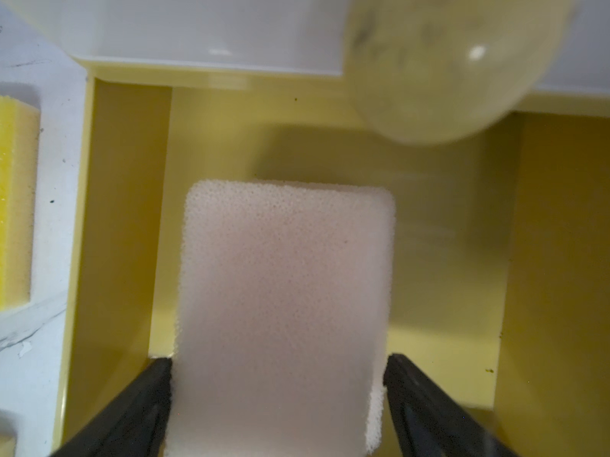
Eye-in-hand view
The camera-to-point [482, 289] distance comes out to 15 cm.
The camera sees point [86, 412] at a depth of 10 cm.
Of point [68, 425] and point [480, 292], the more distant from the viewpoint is point [480, 292].
